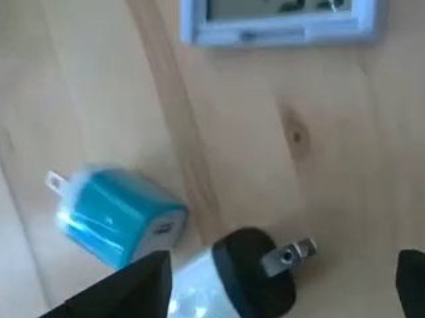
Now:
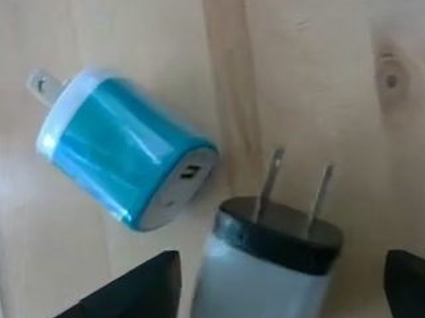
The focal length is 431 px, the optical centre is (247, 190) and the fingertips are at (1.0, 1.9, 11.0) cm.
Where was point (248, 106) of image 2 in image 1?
[202, 170]
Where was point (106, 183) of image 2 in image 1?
[103, 247]
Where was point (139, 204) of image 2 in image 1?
[125, 259]
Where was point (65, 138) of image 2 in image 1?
[73, 217]
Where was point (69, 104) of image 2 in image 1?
[73, 193]
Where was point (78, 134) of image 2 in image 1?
[82, 213]
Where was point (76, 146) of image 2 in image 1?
[81, 222]
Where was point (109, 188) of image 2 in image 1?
[105, 250]
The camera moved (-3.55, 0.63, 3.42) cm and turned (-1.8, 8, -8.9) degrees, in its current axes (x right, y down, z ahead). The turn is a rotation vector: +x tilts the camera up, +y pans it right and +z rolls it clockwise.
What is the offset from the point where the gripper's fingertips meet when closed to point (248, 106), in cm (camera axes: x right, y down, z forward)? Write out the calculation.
Same point in image 1: (202, 170)
Lens distortion: small
Without the rotation = (202, 170) rotated by (1.8, -8, 8.9) degrees = (145, 144)
Disparity in x = 145 - 248 = -103 px
Pixels from centre = 145 - 247 = -102 px
Depth = (focal length · move right - pixels from centre · move ahead) / disparity = (431 · (-3.55) - (-102) · 3.42) / (-103) = (-1530.05 - (-348.84)) / (-103) = -1181.21 / (-103) = 11.5 cm
Right of the camera = (x - centre x) · depth / focal length = (248 - 247) · 11.5 / 431 = 0.0 cm
Down from the camera = (y - centre y) · depth / focal length = (106 - 190) · 11.5 / 431 = -2.2 cm
From the fingertips = (right, down, depth) - fingertips = (0.0, -2.2, 11.5) - (1.0, 1.9, 11.0) = (-1.0, -4.1, 0.5) cm
If I closed now, would that point be between the fingertips? no
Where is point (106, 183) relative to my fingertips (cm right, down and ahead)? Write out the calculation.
Same point in image 1: (103, 247)
Lens distortion: small
Without the rotation = (103, 247) rotated by (1.8, -8, 8.9) degrees = (26, 207)
Disparity in x = 26 - 106 = -80 px
Pixels from centre = 26 - 247 = -221 px
Depth = (focal length · move right - pixels from centre · move ahead) / disparity = (431 · (-3.55) - (-221) · 3.42) / (-80) = (-1530.05 - (-755.82)) / (-80) = -774.23 / (-80) = 9.7 cm
Right of the camera = (x - centre x) · depth / focal length = (106 - 247) · 9.7 / 431 = -3.2 cm
Down from the camera = (y - centre y) · depth / focal length = (183 - 190) · 9.7 / 431 = -0.2 cm
From the fingertips = (right, down, depth) - fingertips = (-3.2, -0.2, 9.7) - (1.0, 1.9, 11.0) = (-4.2, -2.1, -1.3) cm
If I closed now, would that point be between the fingertips? no
